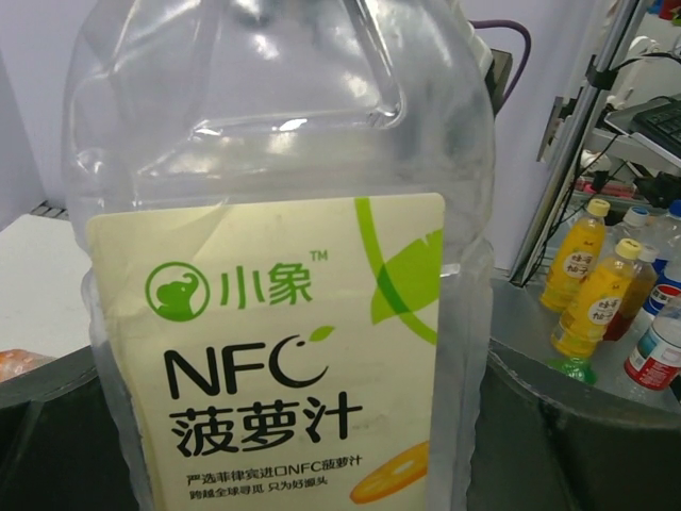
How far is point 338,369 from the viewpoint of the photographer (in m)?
0.072

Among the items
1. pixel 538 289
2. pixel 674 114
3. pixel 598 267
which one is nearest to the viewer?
pixel 674 114

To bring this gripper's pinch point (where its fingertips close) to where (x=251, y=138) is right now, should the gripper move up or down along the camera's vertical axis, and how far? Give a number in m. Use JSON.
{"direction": "up", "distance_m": 0.036}

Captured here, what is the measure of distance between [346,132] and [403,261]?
0.069 feet

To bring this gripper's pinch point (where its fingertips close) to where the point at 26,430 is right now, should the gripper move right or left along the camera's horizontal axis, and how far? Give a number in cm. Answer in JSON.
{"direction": "left", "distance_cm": 3.6}

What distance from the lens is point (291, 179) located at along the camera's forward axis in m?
0.068

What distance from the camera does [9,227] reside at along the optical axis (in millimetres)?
902

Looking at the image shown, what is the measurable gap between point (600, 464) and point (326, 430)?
0.130 ft

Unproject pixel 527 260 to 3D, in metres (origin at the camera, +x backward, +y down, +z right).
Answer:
(-0.900, 0.009, 0.362)

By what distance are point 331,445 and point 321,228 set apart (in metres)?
0.038

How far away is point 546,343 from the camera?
79.8 centimetres

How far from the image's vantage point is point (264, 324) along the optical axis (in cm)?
6.7

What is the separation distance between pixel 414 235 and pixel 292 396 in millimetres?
31

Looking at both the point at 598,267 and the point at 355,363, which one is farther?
the point at 598,267

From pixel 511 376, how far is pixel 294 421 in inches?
1.68

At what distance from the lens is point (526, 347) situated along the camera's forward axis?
0.789 m

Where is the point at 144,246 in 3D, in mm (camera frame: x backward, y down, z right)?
(-61, -1, -26)

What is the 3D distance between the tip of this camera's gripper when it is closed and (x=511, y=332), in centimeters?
74.4

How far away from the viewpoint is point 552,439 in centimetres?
6.6

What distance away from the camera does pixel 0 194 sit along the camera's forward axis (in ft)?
2.890

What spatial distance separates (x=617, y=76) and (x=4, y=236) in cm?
112.0

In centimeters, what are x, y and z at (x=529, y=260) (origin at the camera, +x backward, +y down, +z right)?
(-89.8, 0.9, 36.6)

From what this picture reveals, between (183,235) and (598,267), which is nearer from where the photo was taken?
(183,235)

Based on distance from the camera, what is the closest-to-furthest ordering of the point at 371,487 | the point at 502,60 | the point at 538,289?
1. the point at 371,487
2. the point at 502,60
3. the point at 538,289

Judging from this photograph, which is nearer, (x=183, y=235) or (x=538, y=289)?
(x=183, y=235)

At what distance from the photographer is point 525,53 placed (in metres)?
0.763

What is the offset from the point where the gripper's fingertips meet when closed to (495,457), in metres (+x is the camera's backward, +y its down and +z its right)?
(0.060, 0.020, 0.039)
